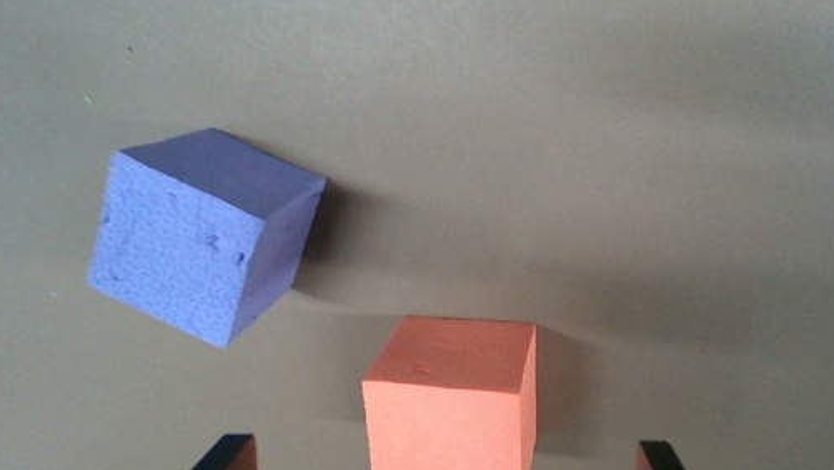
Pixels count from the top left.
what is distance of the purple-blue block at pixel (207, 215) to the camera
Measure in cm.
23.1 cm
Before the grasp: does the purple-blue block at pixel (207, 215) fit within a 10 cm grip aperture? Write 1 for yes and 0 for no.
1
